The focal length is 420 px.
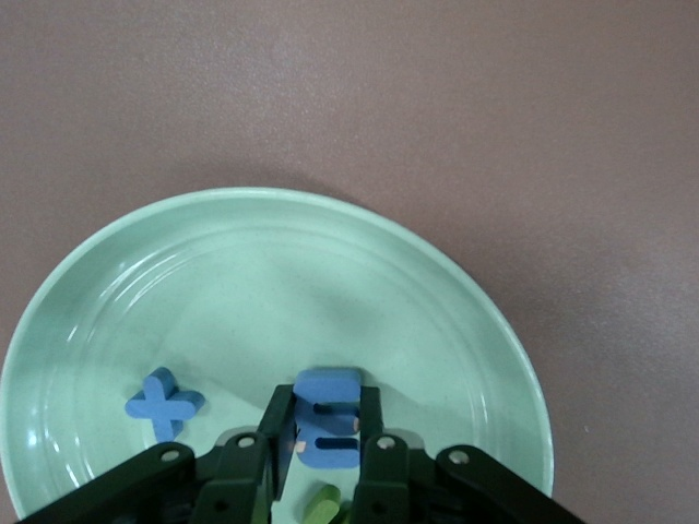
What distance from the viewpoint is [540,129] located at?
0.484 ft

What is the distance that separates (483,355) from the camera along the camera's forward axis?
0.494ft

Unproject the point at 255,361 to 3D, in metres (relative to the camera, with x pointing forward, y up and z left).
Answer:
(0.168, -0.038, 0.039)

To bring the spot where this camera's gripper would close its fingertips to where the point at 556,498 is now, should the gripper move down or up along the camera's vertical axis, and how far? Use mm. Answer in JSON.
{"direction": "down", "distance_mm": 33}

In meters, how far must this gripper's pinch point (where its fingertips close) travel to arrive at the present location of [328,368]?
0.022

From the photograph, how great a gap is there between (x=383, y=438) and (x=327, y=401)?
0.034 metres

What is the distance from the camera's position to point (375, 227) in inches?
5.25

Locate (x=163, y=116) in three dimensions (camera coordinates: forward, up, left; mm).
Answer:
(157, 56, 71)

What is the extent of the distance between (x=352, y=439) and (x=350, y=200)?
3.45 inches

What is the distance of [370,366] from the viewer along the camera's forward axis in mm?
164

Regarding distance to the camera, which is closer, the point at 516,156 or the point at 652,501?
the point at 516,156

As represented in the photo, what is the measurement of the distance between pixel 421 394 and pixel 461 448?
0.052 m

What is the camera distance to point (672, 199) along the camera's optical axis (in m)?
0.148

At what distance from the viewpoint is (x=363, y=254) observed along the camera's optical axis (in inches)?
5.97

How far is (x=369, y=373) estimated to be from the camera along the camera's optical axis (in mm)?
165

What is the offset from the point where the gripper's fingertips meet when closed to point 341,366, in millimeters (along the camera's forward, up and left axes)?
(1, 23, -6)

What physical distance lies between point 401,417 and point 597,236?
100mm

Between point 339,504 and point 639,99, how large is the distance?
0.613ft

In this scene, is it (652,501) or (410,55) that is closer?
(410,55)

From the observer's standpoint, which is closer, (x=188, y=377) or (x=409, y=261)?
(x=409, y=261)

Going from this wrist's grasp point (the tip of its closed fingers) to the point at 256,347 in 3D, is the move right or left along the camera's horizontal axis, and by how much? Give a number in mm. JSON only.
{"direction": "left", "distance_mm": 28}

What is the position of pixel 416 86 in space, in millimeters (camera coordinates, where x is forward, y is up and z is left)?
(148, 63, -22)

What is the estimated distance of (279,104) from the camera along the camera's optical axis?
153mm

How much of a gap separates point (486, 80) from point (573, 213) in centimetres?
5.7

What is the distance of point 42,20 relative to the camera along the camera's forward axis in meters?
0.153
